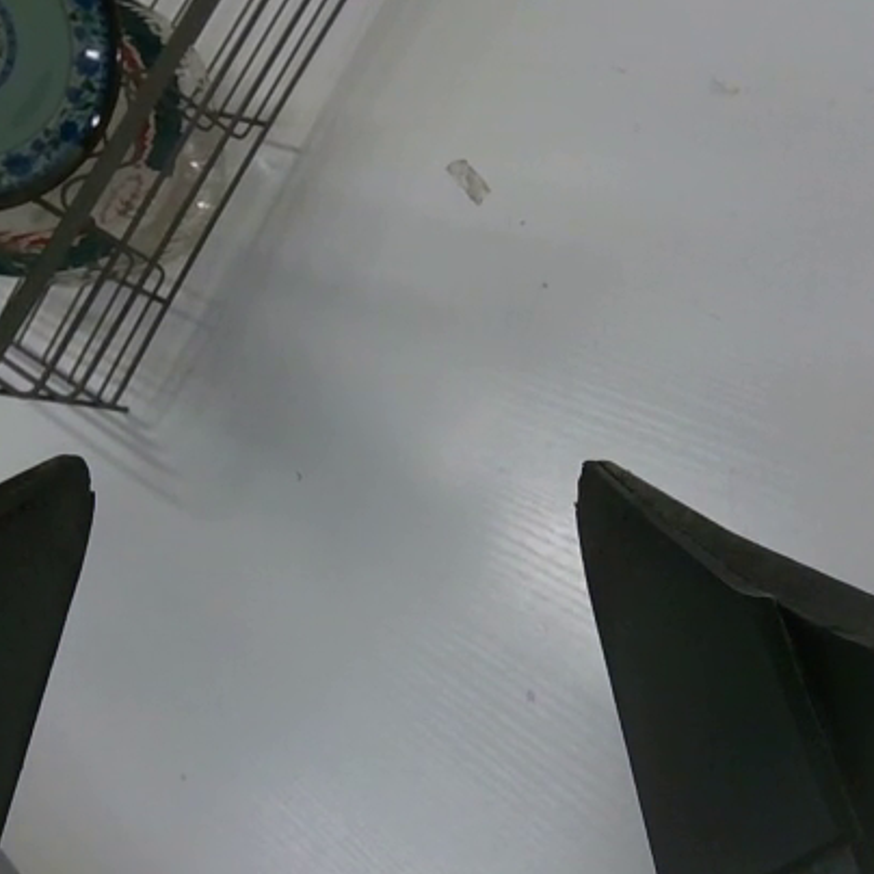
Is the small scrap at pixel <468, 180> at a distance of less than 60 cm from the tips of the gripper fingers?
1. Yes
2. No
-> 1
